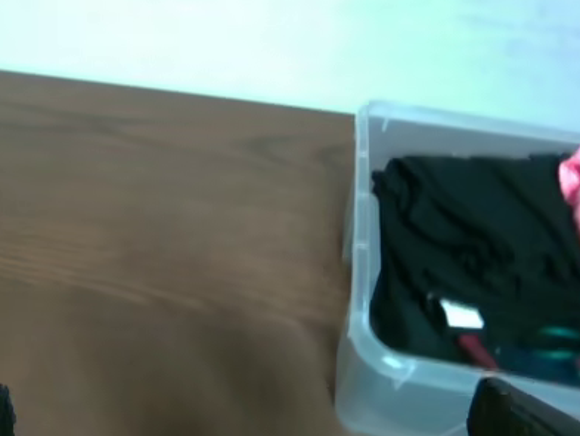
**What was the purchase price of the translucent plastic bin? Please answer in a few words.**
The photo cannot show this.

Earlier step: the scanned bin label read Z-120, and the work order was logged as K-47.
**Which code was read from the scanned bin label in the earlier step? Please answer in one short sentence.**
The scanned bin label read Z-120.

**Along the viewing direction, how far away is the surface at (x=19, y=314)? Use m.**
0.386 metres

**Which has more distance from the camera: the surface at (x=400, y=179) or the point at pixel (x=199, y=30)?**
the point at pixel (x=199, y=30)

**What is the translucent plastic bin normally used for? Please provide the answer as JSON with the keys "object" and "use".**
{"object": "translucent plastic bin", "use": "storing or carrying items"}

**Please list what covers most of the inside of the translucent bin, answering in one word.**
Cloth

